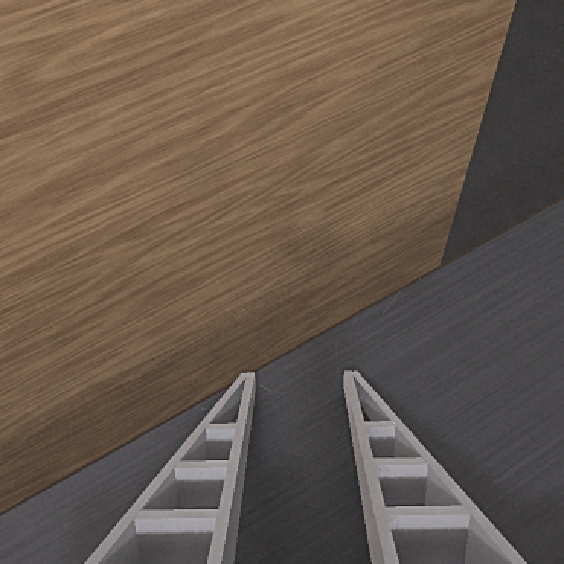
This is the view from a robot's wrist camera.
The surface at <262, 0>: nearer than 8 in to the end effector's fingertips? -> no
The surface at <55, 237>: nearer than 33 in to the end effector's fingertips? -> yes
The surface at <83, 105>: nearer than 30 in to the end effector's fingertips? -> yes
